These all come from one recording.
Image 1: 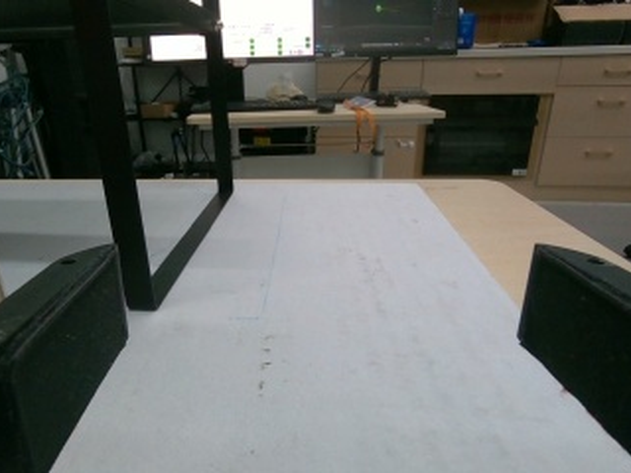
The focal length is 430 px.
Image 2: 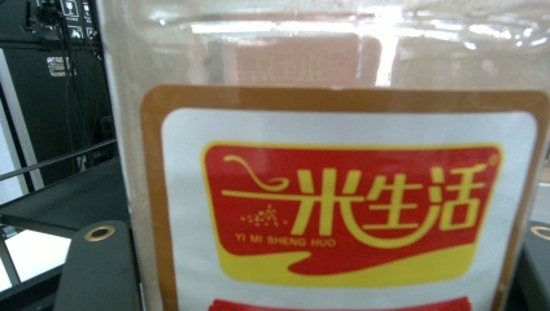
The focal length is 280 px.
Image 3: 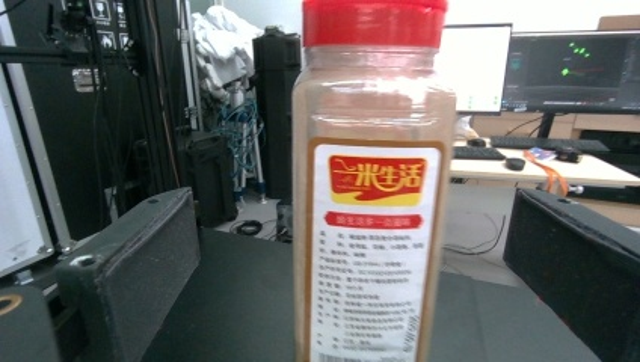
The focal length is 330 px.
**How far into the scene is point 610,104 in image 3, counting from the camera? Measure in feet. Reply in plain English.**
I'd say 4.3 ft.

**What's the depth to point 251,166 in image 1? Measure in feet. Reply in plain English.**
It's roughly 5.5 ft from the lens.

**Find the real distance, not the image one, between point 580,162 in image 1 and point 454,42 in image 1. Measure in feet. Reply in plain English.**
Straight line: 4.3 ft.

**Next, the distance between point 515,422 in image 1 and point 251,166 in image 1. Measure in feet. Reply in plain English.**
That's roughly 5.3 ft.

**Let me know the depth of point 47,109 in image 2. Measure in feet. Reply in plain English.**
I'd say 5.3 ft.

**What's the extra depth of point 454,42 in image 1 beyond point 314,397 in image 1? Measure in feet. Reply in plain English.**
Looks like 4.8 ft.

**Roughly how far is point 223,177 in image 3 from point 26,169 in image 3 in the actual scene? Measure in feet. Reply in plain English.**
3.1 ft

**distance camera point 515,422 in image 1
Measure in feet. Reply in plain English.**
0.5 ft from the camera.

